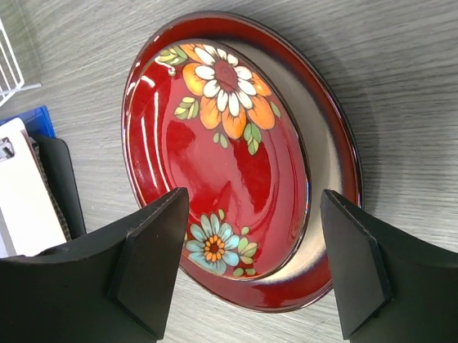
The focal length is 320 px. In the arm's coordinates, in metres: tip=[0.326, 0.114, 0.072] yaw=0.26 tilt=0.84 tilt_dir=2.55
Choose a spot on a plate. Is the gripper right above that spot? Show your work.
Plate: at (302, 282)
Spot straight below the gripper: (288, 177)
Gap right in the image ≈ 0.006 m
Gap up in the image ≈ -0.071 m
Image right, in the arm's axes = (cos(yaw), sin(yaw)) = (cos(0.26), sin(0.26)) = (0.966, 0.257)
Image up, in the arm's axes = (-sin(yaw), cos(yaw)) = (-0.257, 0.966)
Move = gap right × image right + gap up × image up = 0.006 × (0.966, 0.257) + (-0.071) × (-0.257, 0.966) = (0.024, -0.067) m
New position = tip + move = (0.326, 0.114) + (0.024, -0.067) = (0.350, 0.047) m
Length of the move = √(0.024² + (-0.067)²) = 0.071 m
Lined up (within 0.02 m)? 0.071 ≥ 0.02, so no
